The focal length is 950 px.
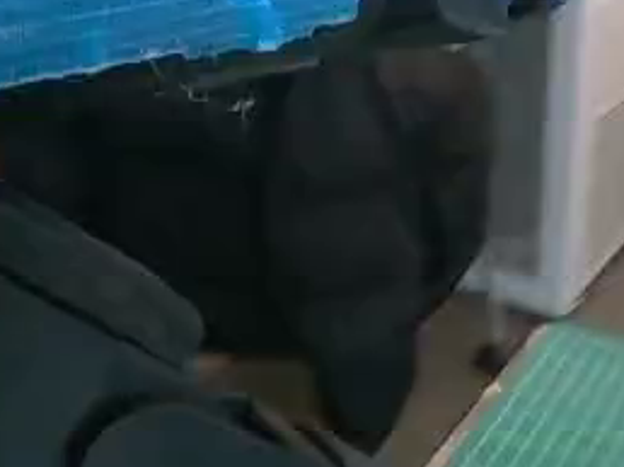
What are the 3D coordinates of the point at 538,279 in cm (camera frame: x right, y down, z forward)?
(43.0, 8.7, 178.9)

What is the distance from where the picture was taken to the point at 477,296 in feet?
6.121

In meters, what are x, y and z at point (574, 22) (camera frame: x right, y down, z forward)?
(0.434, -0.348, 1.541)

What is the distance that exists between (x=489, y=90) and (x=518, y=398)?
89.2 centimetres

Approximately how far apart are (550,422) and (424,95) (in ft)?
2.475

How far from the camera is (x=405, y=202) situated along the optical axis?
118.6cm

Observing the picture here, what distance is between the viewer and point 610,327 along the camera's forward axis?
5.645 feet

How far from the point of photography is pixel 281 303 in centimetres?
116.6

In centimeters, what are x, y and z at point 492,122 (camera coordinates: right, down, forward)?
(25.4, -15.7, 132.5)

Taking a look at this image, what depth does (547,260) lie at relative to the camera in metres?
1.763

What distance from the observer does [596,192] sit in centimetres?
179.3

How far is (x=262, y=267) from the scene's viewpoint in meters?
1.173

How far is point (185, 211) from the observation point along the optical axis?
1.200 metres

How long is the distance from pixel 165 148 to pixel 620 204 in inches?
43.98

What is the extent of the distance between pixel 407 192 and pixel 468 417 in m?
0.721

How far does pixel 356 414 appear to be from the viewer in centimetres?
121.1

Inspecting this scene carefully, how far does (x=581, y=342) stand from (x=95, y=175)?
2.757ft

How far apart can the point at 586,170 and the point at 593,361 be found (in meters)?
1.268
